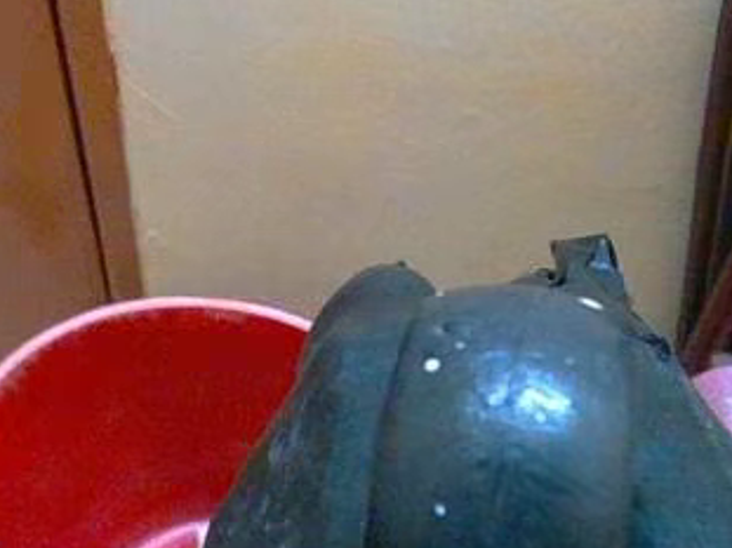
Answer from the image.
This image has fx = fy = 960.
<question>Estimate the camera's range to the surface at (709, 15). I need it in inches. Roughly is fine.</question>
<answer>24 inches</answer>
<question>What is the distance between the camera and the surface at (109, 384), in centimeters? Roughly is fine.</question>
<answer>76 centimeters</answer>
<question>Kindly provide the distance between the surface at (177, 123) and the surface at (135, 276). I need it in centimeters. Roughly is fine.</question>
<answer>17 centimeters</answer>
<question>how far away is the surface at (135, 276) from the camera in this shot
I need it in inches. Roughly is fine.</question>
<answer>33 inches</answer>
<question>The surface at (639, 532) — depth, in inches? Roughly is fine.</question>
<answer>2 inches</answer>
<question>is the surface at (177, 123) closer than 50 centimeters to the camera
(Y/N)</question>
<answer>N</answer>
